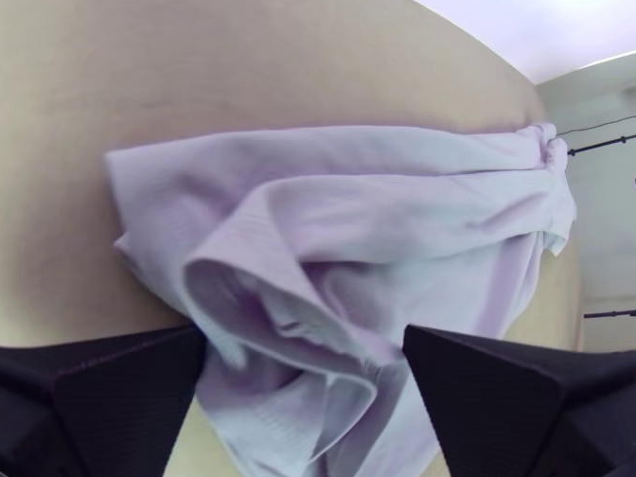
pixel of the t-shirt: (406, 206)
